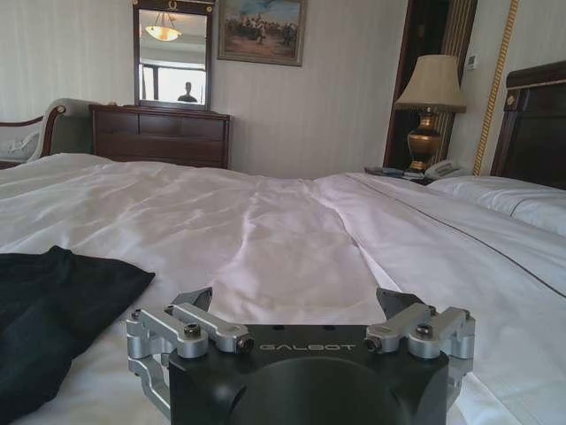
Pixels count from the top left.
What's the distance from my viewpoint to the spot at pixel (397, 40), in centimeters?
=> 325.6 cm
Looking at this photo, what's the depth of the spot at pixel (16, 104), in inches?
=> 126.2 in
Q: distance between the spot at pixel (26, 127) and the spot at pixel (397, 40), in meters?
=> 3.536 m
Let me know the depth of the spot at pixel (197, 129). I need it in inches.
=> 115.1 in
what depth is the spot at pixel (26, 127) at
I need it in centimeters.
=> 314.6 cm
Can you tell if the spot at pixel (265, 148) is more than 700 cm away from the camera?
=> nope
